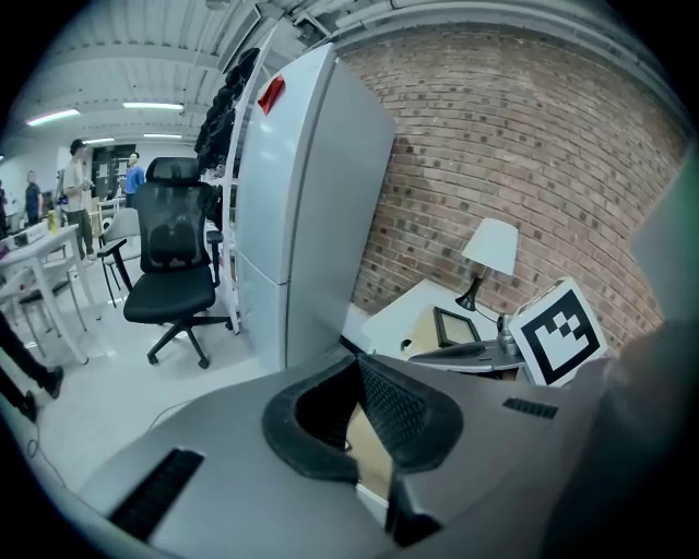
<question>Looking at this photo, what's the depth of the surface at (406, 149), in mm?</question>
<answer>It's roughly 746 mm from the lens.</answer>
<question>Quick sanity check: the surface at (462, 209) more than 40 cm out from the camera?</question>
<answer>Yep</answer>
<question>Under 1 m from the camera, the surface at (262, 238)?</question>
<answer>Yep</answer>
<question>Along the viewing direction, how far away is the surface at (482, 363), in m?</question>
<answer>It's roughly 0.12 m from the lens.</answer>
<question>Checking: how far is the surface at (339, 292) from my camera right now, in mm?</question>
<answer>I'd estimate 937 mm.</answer>
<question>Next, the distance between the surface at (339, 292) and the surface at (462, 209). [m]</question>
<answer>Looks like 0.77 m.</answer>
